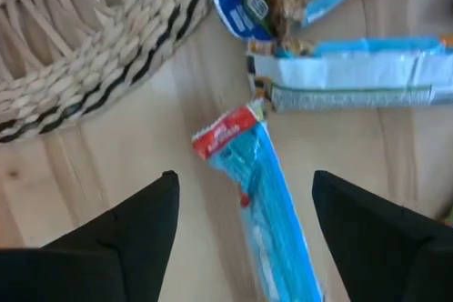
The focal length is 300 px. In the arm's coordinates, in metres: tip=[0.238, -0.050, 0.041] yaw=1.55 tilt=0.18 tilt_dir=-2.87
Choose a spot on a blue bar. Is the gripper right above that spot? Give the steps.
Blue bar: at (259, 193)
Spot straight below the gripper: (250, 165)
Error right in the picture ≈ 0.005 m
Error up in the picture ≈ -0.013 m
Picture right, in the arm's axes = (cos(yaw), sin(yaw)) = (cos(1.55), sin(1.55)) = (0.021, 1.000)
Picture up, in the arm's axes = (-sin(yaw), cos(yaw)) = (-1.000, 0.021)
Move = error right · picture right + error up · picture up = 0.005 · (0.021, 1.000) + (-0.013) · (-1.000, 0.021) = (0.013, 0.005) m
Target = tip + move = (0.238, -0.050) + (0.013, 0.005) = (0.251, -0.045) m
Length of the move = √(0.013² + 0.005²) = 0.014 m
Lined up (within 0.02 m)? 0.014 < 0.02, so yes
